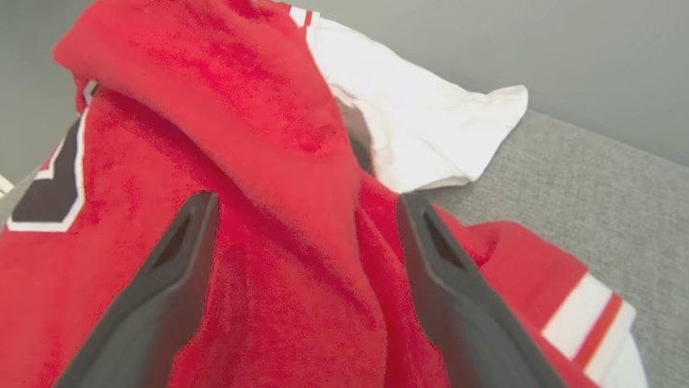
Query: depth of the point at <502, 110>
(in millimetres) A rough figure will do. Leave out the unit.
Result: 224
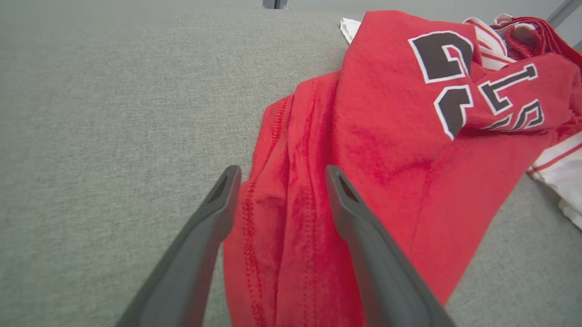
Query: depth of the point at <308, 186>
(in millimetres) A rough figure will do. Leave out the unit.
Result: 125
